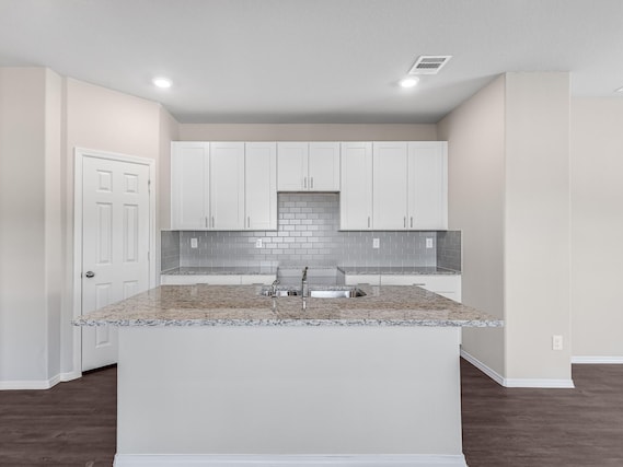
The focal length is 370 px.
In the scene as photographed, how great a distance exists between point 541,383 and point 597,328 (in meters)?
1.16

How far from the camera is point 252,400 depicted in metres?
2.01

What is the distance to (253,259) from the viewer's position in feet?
15.4

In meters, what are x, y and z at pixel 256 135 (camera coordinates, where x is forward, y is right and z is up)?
(4.69, -0.70, 1.25)

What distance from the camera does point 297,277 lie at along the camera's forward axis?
4.54m

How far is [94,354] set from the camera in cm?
344

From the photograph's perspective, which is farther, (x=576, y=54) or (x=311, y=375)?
(x=576, y=54)

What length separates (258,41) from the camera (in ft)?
8.86

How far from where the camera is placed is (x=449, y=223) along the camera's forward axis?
441cm

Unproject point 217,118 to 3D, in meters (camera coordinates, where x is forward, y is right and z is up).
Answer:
(4.44, -1.14, 1.39)

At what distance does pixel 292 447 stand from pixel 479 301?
8.14 feet

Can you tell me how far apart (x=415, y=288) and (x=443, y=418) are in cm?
88

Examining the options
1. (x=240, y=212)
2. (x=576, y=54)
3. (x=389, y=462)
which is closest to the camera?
(x=389, y=462)

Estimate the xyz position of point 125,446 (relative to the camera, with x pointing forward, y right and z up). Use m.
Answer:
(1.97, -1.01, -1.16)

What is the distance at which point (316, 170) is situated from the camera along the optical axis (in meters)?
4.41

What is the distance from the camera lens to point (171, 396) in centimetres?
199

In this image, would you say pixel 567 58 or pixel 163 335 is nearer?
pixel 163 335

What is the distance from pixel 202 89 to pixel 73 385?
2925 millimetres

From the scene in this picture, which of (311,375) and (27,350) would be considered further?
(27,350)

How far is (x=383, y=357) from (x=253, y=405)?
0.75m

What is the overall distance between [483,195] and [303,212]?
2053mm

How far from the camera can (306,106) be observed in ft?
13.4

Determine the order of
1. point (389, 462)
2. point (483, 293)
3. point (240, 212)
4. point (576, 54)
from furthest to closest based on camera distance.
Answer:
point (240, 212)
point (483, 293)
point (576, 54)
point (389, 462)
